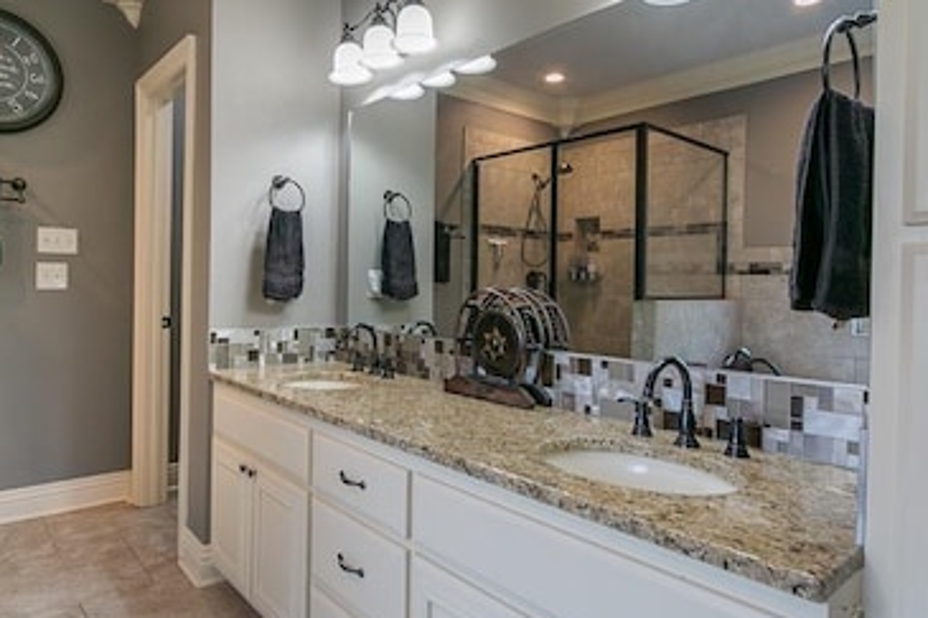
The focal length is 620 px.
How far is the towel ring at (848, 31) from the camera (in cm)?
98.1
